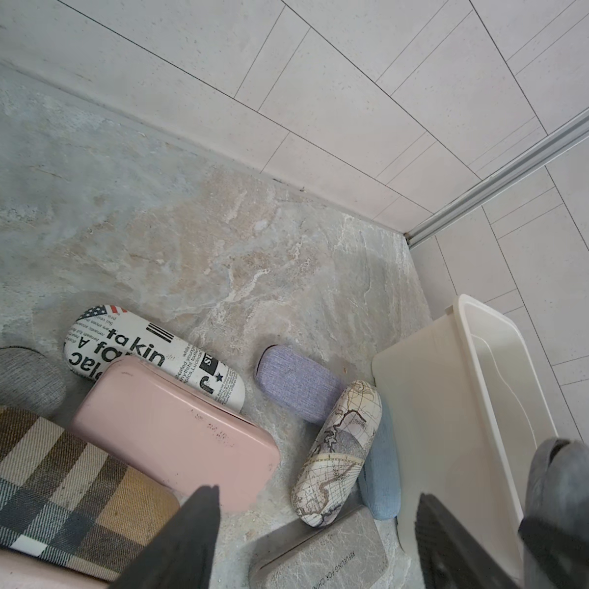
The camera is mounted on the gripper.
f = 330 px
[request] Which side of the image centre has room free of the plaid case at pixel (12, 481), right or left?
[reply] right
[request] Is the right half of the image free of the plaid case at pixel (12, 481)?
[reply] yes
